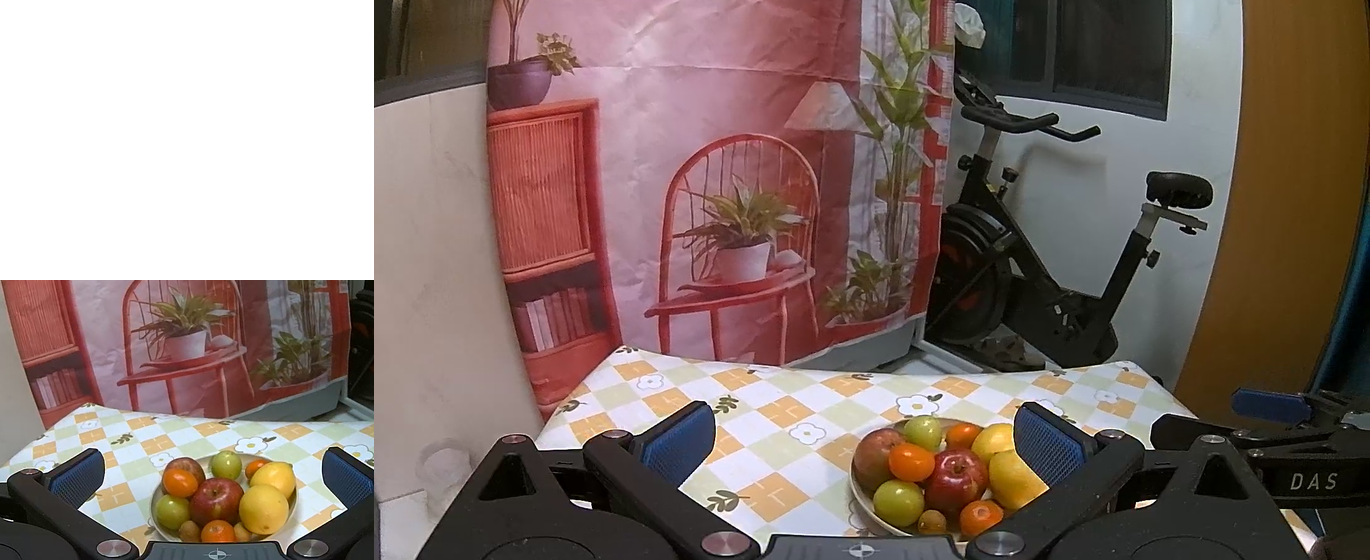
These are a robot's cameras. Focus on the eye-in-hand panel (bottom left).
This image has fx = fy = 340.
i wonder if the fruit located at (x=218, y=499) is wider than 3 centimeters Yes
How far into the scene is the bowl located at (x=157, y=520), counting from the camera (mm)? 389 millimeters
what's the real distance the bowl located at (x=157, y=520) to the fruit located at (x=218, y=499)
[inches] 3.5 inches
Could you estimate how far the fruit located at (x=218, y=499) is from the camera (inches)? 14.4 inches
